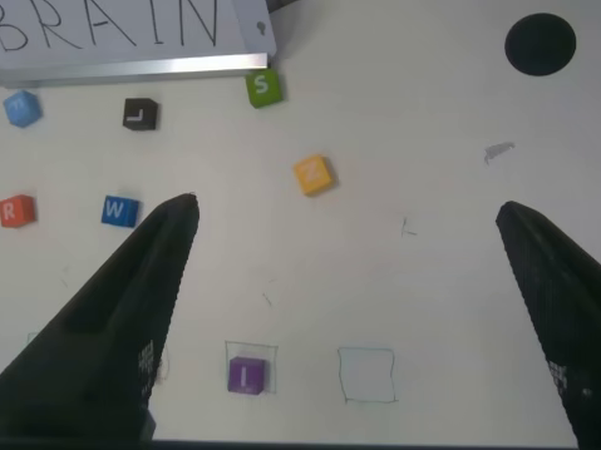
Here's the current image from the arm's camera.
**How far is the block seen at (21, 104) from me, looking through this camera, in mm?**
447

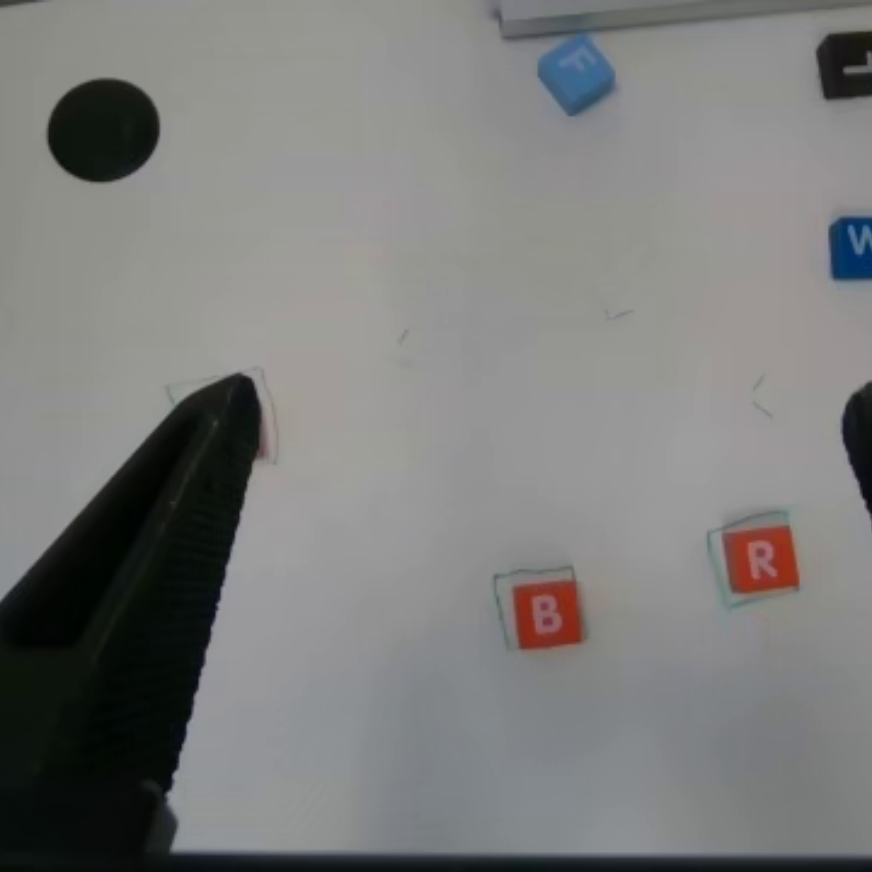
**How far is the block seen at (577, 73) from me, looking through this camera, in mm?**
408

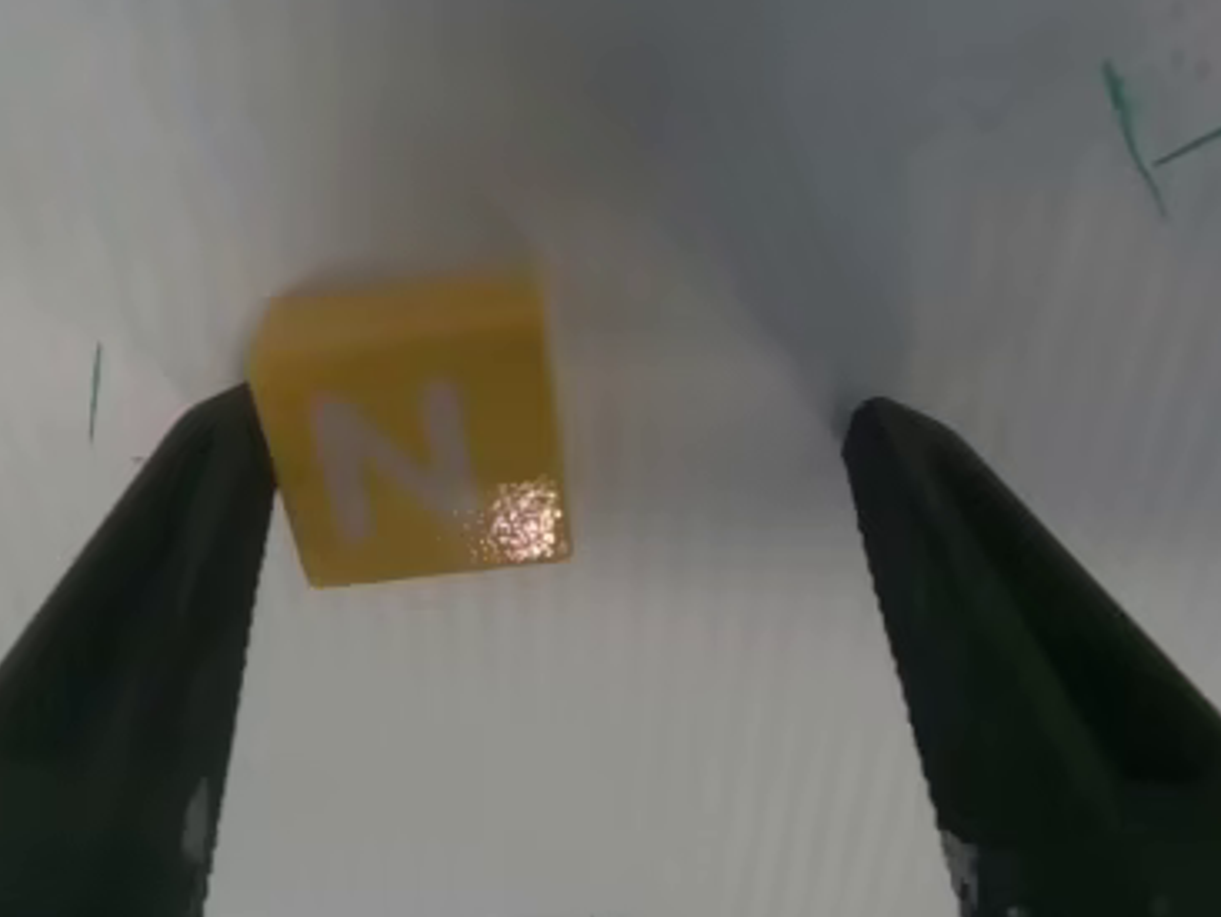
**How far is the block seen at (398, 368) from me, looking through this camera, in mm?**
107

